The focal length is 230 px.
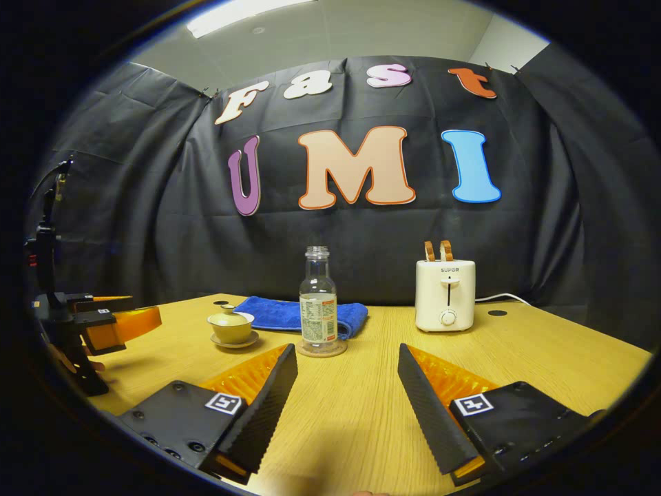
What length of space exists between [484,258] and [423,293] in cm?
30.6

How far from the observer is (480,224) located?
1.778 feet

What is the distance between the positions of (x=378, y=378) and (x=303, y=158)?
2.461ft

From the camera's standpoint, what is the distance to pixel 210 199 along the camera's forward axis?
858mm

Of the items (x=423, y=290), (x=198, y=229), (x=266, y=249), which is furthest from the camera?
(x=198, y=229)

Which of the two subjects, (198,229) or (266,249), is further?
(198,229)

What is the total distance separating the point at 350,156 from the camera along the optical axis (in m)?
0.654

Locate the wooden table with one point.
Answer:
[532,351]

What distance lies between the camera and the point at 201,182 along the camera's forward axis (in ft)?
2.874

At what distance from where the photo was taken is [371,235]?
25.99 inches

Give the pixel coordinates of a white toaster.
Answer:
[445,294]

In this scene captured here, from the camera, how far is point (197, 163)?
87.3 cm

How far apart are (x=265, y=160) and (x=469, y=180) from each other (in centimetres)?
72.6

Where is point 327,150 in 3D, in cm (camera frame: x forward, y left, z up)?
(67.1, 1.8, 37.3)

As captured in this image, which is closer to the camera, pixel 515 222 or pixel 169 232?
pixel 515 222

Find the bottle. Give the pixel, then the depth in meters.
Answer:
(318, 300), 0.344 meters

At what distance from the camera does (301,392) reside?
223 mm

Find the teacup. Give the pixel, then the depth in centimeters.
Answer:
(231, 328), 33.1 centimeters

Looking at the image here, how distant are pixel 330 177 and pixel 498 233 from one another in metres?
0.575

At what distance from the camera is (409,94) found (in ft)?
2.001

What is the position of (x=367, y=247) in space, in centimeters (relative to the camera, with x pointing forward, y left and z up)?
(66.9, -11.4, 0.1)
